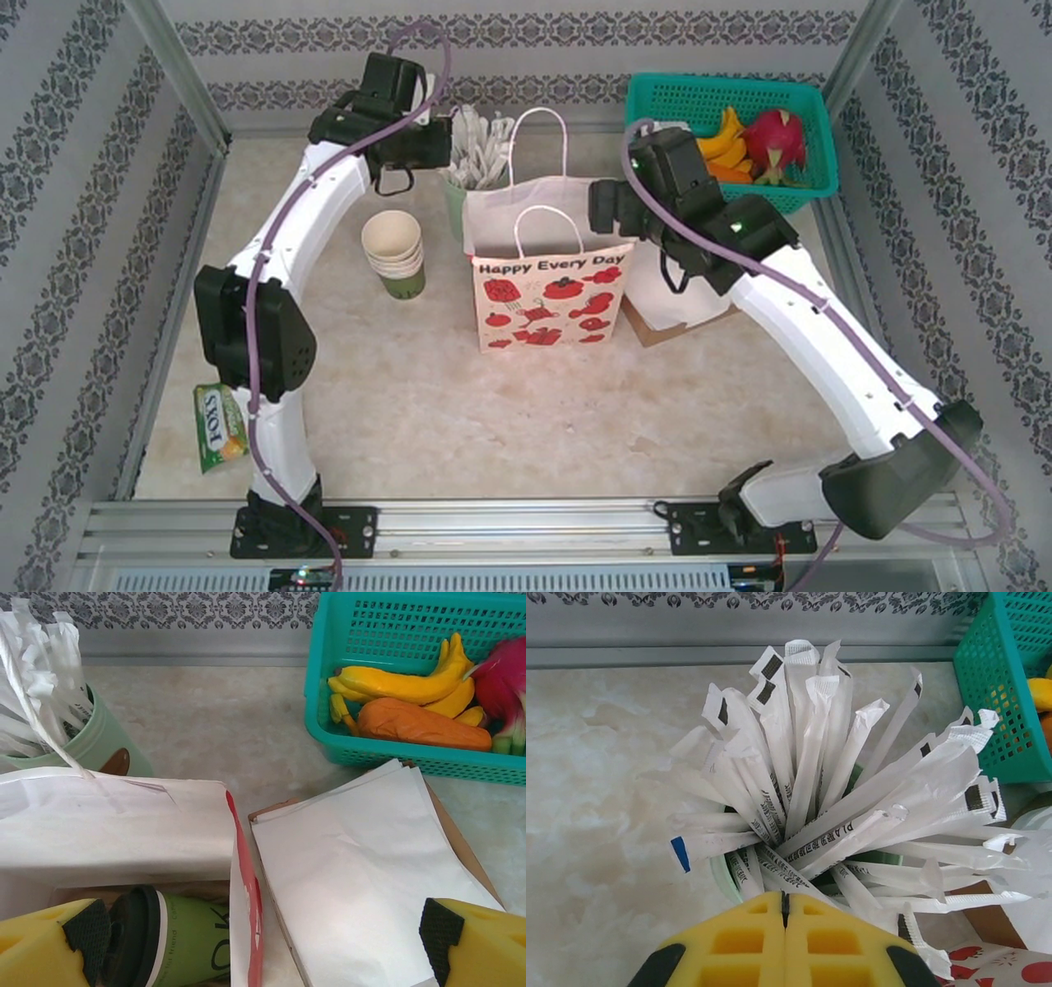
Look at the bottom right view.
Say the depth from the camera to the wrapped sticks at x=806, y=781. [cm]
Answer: 16.3 centimeters
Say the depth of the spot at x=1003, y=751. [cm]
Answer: 36.2 centimeters
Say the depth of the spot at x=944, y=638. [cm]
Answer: 45.7 centimeters
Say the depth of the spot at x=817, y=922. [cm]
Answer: 7.4 centimeters
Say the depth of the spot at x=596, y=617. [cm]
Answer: 32.0 centimeters
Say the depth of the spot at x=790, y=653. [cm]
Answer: 13.6 centimeters
